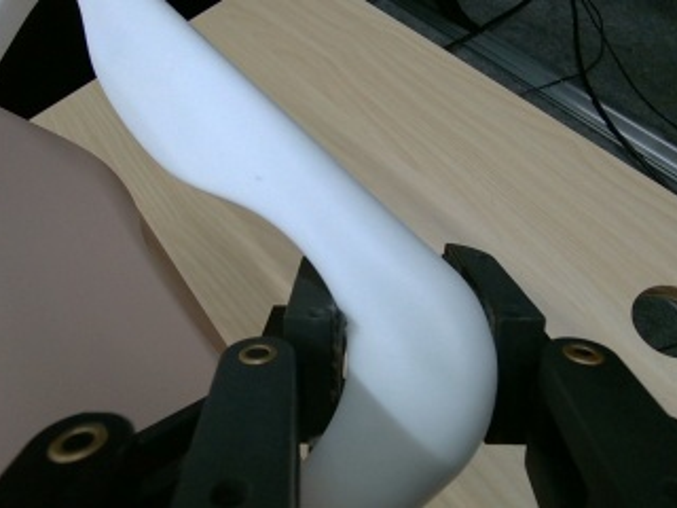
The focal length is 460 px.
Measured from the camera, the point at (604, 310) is 30.0 cm away.
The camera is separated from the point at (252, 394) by 6.2 cm.
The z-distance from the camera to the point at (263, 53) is 47.9 cm.
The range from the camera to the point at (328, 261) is 8.3 cm.
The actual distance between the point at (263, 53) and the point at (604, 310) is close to 39.6 cm.
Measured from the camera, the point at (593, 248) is 32.1 cm away.
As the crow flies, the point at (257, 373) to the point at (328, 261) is 2.5 cm.
